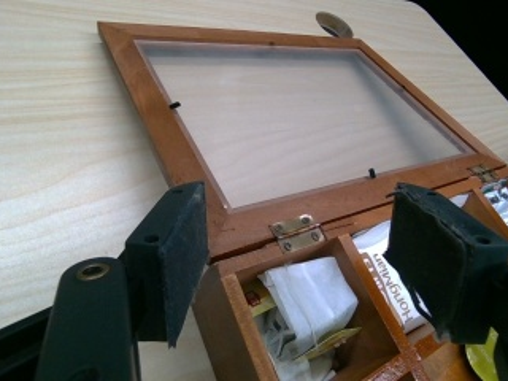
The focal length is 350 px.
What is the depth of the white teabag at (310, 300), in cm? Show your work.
True span ≈ 3.5 cm
Opposite edges: (301, 262), (320, 340)
Span in pixels = √((320 − 301)² + (340 − 262)²) = 80 px
Distance from the camera = focal length × true span ÷ span in pixels = 350 × 3.5 ÷ 80 = 15.3 cm
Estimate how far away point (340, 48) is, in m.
0.342
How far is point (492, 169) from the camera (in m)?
0.260
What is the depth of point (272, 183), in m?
0.233
